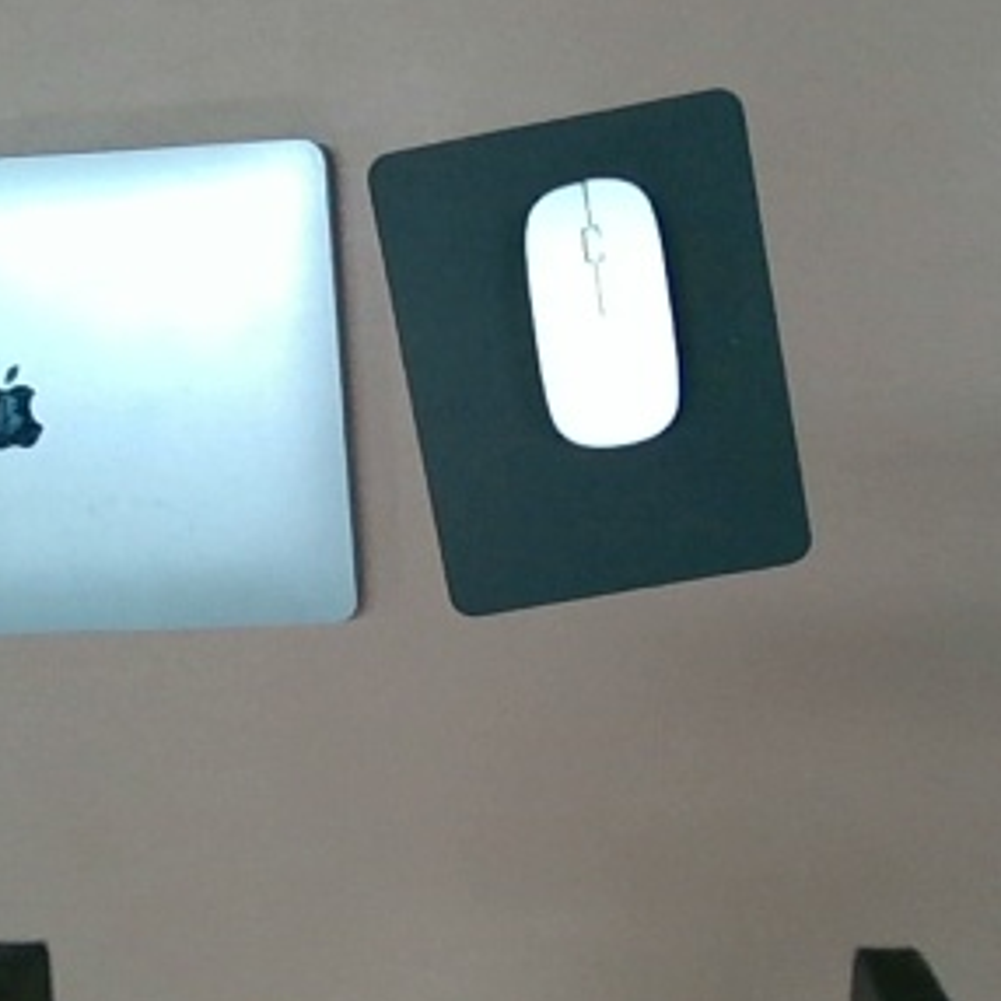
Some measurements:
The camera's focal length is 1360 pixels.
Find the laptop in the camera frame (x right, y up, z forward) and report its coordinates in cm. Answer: -23.2, 5.0, 60.2
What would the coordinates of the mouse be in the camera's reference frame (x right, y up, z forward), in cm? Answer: 3.0, 6.6, 57.6
